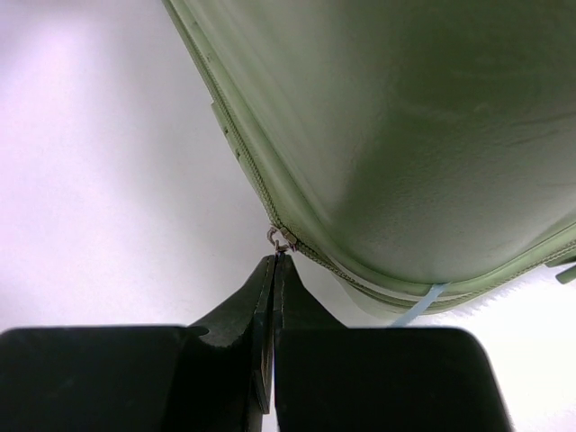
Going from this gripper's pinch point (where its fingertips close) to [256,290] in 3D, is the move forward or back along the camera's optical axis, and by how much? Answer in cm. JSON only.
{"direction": "back", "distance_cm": 4.3}

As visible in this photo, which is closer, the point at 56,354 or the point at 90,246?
the point at 56,354

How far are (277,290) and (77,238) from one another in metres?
0.254

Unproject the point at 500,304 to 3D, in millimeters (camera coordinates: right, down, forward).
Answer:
(136, 55, 227)

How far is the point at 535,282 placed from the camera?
0.229 metres

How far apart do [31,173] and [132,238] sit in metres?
0.133

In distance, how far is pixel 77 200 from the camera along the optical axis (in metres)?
0.307

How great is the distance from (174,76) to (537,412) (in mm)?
383

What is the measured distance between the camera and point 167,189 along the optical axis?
0.297 metres

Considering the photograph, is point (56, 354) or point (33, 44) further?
point (33, 44)

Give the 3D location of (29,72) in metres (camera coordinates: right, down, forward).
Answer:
(-0.279, -0.156, 0.376)

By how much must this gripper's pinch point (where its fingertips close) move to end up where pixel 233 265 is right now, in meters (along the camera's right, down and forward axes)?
(-0.036, 0.015, 0.115)

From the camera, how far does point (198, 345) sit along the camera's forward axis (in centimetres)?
4.0

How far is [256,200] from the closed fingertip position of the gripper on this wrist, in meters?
0.137

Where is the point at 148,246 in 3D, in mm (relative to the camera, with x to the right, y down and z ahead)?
(-111, 22, 281)

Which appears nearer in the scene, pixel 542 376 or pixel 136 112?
pixel 542 376

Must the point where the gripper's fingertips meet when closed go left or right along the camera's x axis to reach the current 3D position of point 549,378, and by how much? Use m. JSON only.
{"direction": "right", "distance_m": 0.160}

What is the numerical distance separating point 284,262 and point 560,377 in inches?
7.62

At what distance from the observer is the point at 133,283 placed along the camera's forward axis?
10.69 inches

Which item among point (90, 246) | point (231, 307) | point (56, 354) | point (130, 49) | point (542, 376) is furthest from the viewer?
point (130, 49)

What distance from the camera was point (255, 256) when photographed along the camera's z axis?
264 millimetres

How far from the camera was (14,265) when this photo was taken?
0.964ft

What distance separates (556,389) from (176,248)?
10.45 inches

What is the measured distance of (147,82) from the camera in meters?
0.344

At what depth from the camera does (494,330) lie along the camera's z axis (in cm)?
22.3

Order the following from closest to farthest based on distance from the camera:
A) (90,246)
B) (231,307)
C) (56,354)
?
(56,354)
(231,307)
(90,246)

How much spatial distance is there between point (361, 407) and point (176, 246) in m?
0.265
